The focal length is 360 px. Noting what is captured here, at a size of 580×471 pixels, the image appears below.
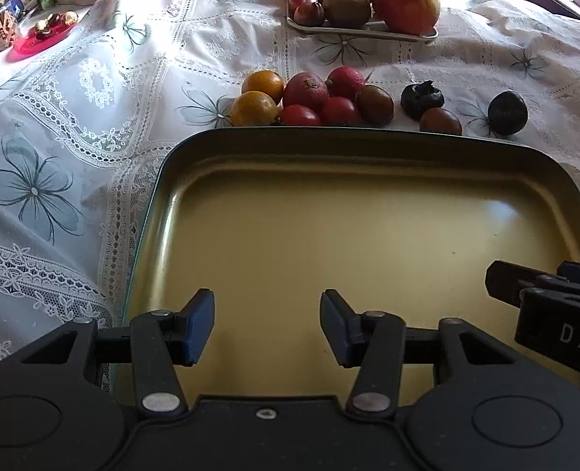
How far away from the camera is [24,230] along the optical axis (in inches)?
6.21

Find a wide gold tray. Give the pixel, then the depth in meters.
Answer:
(360, 237), 0.229 meters

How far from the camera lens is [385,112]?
0.29 meters

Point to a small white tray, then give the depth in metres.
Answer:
(369,30), 0.375 metres

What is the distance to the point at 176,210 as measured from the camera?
227 millimetres

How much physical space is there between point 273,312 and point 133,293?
0.257 feet

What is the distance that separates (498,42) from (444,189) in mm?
307

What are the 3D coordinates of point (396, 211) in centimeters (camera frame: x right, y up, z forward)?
(7.5, 1.6, 24.1)

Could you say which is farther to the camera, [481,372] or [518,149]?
[518,149]

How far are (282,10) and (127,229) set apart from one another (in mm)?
348

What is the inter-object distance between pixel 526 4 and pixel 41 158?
3.377 feet

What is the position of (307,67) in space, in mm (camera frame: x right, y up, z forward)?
(21, 182, 359)

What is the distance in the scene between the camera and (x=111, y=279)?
19.7 centimetres

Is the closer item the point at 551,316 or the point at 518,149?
the point at 551,316

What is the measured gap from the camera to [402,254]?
0.737 ft

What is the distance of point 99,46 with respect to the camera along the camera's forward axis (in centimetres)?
26.3

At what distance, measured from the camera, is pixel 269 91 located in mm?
299

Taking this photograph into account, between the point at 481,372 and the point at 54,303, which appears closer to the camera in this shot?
the point at 481,372

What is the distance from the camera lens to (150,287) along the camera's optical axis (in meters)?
0.19
